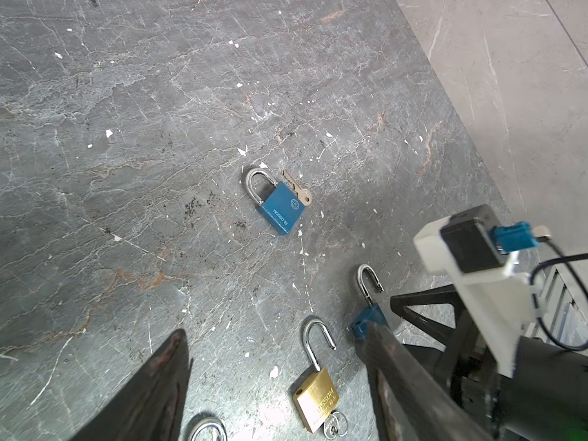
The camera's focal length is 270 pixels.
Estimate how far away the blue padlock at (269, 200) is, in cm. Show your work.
Physical size ≈ 3.6 cm
Edge pixels: (258, 211), (285, 185)
Size in pixels = √((285 - 258)² + (211 - 185)²) = 37 px
Depth = focal length · physical size / size in pixels = 270 · 3.6 / 37 = 26.3 cm
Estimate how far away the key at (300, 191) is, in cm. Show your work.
Physical size ≈ 4.1 cm
Edge pixels: (282, 172), (310, 202)
Size in pixels = √((310 - 282)² + (202 - 172)²) = 41 px
Depth = focal length · physical size / size in pixels = 270 · 4.1 / 41 = 27.0 cm
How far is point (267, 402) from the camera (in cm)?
20.8
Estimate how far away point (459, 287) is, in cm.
17.7
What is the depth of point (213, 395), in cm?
19.2
